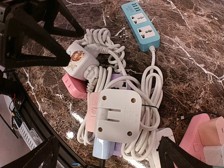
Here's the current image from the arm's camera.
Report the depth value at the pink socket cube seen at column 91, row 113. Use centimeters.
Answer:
Approx. 16.6 centimeters
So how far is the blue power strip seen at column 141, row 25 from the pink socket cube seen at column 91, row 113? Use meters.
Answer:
Approx. 0.227 meters
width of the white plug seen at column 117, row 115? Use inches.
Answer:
Approx. 2.1 inches
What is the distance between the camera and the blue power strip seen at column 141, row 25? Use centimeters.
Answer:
Approx. 25.4 centimeters
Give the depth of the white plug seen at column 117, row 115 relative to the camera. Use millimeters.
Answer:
Approx. 139 millimeters
